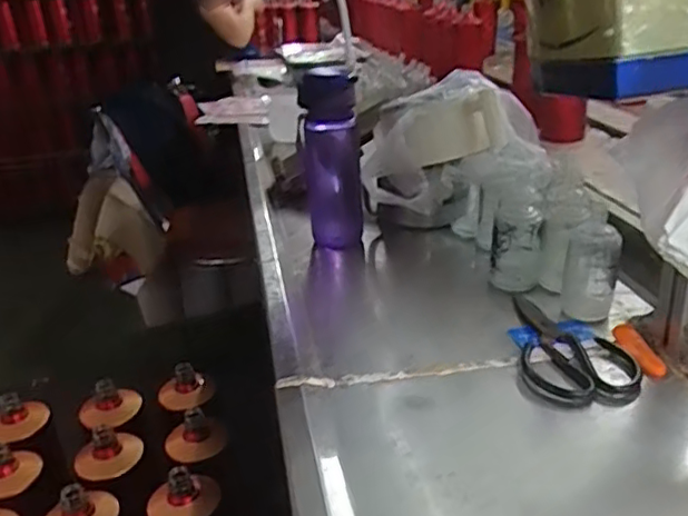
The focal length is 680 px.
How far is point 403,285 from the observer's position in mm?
906

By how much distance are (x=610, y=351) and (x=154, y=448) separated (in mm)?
548

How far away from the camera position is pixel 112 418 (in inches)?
34.94

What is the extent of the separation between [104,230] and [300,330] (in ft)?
3.024

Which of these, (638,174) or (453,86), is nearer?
(638,174)

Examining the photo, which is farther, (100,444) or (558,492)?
(100,444)

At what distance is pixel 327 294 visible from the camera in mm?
865

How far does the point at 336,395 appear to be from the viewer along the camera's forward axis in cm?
61.1

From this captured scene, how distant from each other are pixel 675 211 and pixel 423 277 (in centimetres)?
39.9

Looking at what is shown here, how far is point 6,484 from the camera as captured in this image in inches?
31.17

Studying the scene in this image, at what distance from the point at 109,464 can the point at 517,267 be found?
54.0 cm

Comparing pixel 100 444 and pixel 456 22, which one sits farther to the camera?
pixel 456 22

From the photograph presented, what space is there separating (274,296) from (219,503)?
0.764 ft

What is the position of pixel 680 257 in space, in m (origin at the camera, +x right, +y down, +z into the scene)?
(0.270, 0.000, 0.542)

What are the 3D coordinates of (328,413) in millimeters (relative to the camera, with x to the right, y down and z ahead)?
(-13, 134, 586)

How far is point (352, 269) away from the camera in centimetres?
90.2

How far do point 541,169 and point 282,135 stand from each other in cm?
68.4

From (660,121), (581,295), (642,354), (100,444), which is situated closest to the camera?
(660,121)

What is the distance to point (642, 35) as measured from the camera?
0.471 m

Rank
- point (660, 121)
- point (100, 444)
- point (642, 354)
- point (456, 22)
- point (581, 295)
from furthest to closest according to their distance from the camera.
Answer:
point (456, 22) → point (100, 444) → point (581, 295) → point (642, 354) → point (660, 121)

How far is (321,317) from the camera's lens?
0.833m

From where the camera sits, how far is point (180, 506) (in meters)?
0.724

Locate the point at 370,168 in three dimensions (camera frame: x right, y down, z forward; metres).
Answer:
(0.035, -0.119, 0.901)
